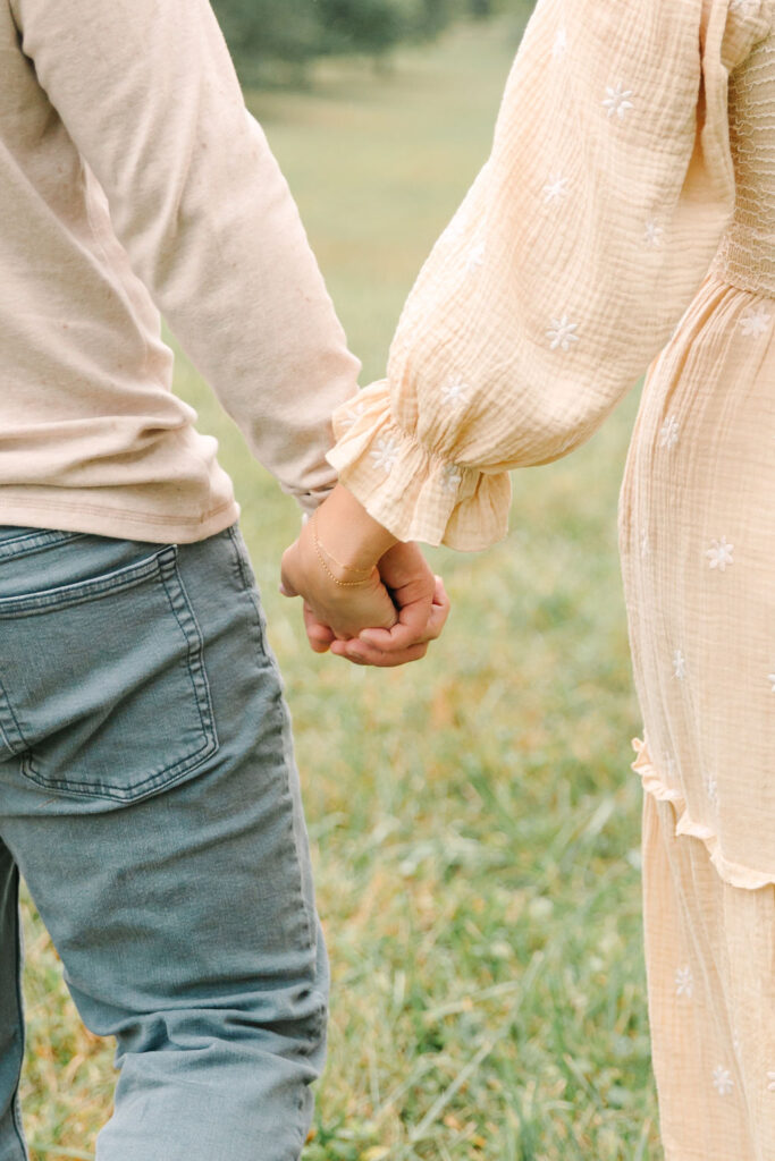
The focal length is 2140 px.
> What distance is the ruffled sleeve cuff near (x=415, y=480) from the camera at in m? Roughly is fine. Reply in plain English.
Along the camera's viewing axis, the ruffled sleeve cuff near (x=415, y=480) is 1.3 meters out.
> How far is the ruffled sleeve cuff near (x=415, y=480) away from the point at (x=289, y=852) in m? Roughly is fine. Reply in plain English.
Between the ruffled sleeve cuff near (x=415, y=480) and the point at (x=289, y=852), the distance is 0.3 meters.
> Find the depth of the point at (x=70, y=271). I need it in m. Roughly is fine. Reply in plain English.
Relative to the camera, the point at (x=70, y=271) sits at a depth of 1.3 meters.
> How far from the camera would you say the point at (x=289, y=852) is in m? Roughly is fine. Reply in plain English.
The distance between the camera and the point at (x=289, y=852) comes out to 1.4 meters.
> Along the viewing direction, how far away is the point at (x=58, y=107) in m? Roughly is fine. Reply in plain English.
From the viewpoint of this photo, the point at (x=58, y=107) is 1.2 meters away.
